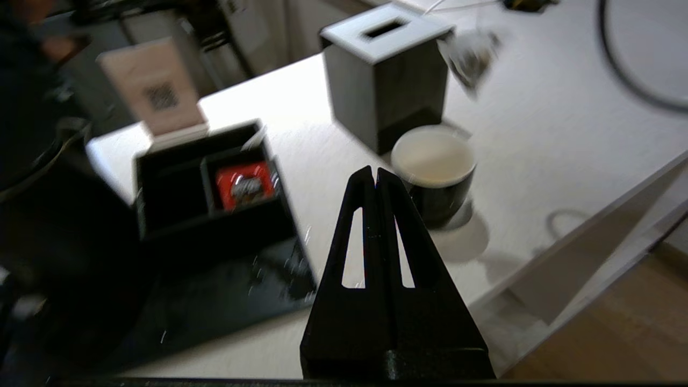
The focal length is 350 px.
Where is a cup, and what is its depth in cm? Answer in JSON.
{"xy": [433, 155], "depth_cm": 42.2}
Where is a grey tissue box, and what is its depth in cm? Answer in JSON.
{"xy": [385, 66], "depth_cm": 42.6}
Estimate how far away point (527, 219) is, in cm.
42.6
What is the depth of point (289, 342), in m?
0.365
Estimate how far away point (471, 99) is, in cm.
59.2
